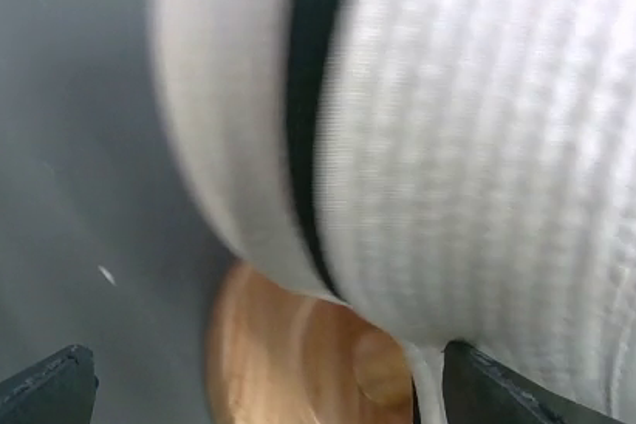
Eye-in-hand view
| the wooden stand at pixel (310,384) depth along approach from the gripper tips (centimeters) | 5.7 |
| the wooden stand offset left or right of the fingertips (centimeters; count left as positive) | -2.0 |
